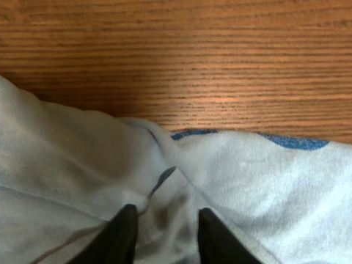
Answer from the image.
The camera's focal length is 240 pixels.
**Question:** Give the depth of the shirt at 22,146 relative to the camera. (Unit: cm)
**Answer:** 11.1 centimetres.

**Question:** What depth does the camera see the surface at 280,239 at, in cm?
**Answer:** 12.2 centimetres.

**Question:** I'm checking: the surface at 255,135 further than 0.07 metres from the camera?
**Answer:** Yes.

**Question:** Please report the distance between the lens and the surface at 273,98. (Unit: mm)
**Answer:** 128 millimetres.

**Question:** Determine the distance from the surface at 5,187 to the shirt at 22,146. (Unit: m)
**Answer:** 0.021 metres.

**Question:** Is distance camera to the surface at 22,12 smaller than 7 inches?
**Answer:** Yes.

